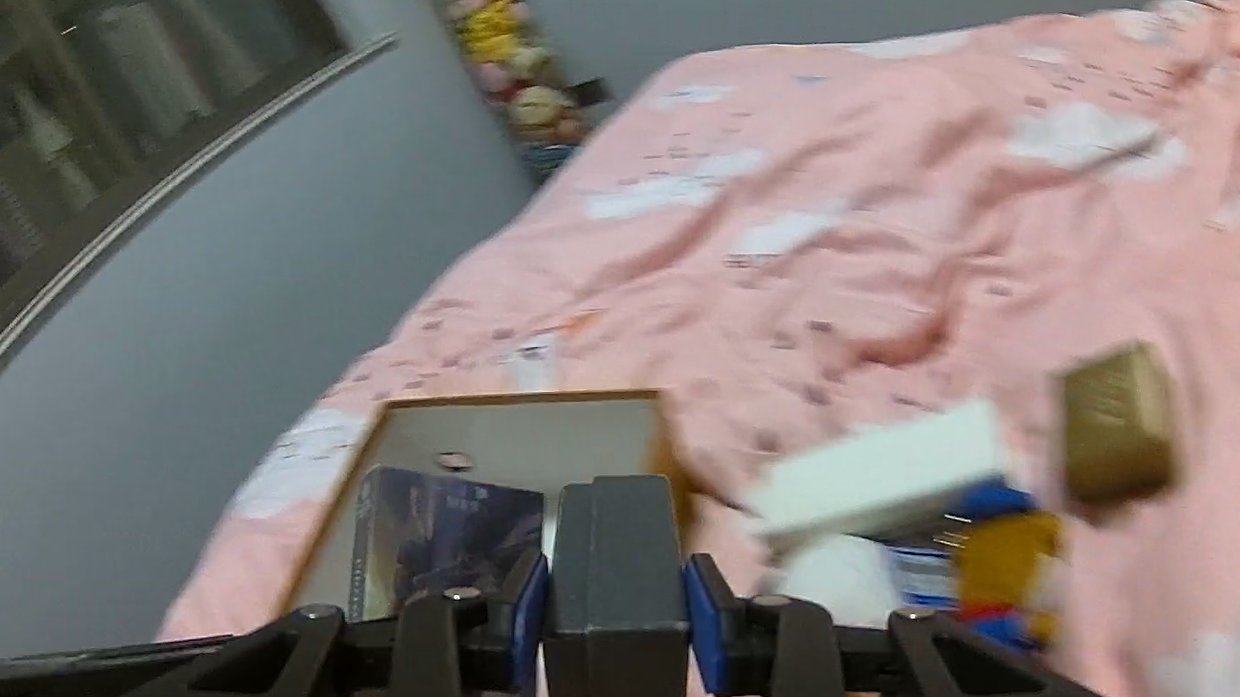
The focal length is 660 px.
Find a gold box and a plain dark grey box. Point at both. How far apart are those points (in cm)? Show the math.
Gold box: pixel (1117, 435), depth: about 24.3 cm
Plain dark grey box: pixel (617, 568), depth: about 12.9 cm
Gap across the image: about 23.4 cm
Depth gap = 24.3 - 12.9 = 11.4 cm
Straight-line distance = sqrt(gap across the image^2 + depth gap^2) = sqrt(23.4^2 + 11.4^2) = 26.0 cm
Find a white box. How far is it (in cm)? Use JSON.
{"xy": [884, 480], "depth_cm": 36.1}
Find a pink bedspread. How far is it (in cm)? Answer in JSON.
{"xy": [894, 215], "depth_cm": 54.6}
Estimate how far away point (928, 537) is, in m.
0.346
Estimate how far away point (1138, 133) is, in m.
0.506
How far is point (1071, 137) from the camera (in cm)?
53.1
